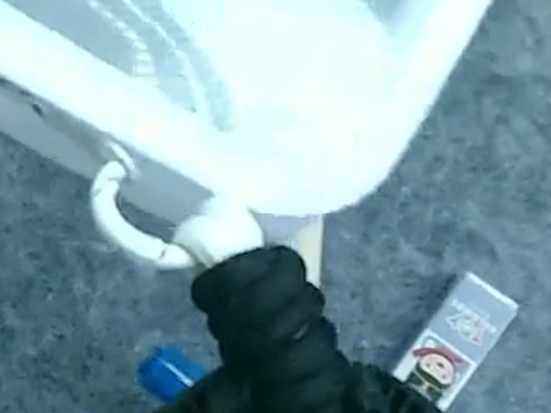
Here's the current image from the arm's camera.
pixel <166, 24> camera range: 209 millimetres.
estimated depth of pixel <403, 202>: 200 millimetres.
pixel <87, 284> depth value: 204 millimetres.
